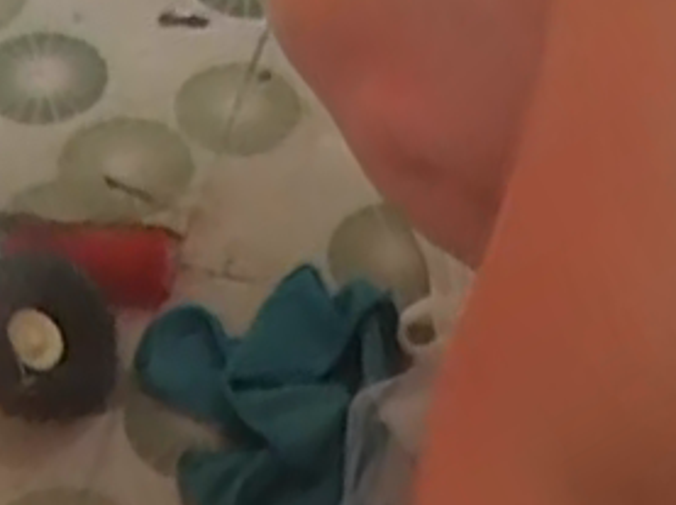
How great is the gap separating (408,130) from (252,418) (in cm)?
24.9

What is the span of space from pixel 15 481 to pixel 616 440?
1.334ft

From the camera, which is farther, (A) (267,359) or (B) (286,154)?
(B) (286,154)

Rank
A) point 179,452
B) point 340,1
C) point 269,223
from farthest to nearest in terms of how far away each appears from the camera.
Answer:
point 269,223 → point 179,452 → point 340,1

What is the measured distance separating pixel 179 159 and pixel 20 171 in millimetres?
89

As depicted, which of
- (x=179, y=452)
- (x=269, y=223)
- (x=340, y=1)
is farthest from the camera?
(x=269, y=223)

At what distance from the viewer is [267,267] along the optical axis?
0.753 metres

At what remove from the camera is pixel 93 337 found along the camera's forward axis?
703mm

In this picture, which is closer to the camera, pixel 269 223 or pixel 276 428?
pixel 276 428

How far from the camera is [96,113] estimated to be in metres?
0.810

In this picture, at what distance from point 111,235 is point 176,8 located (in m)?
0.191

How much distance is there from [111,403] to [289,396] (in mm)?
87

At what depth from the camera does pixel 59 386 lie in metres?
0.668

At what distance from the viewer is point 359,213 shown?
77.1 centimetres

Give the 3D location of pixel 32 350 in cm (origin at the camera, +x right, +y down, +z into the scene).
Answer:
(-14.8, 4.7, 68.1)

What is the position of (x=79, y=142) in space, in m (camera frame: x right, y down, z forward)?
(-0.148, -0.063, 0.799)

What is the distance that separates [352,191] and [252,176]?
58mm

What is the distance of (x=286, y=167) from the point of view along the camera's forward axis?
0.799 metres

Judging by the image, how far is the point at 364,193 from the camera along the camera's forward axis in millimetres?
782

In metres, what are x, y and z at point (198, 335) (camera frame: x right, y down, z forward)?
(-0.071, 0.042, 0.720)

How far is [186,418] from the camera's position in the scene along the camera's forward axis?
0.686 meters

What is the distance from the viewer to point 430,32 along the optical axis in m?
0.453
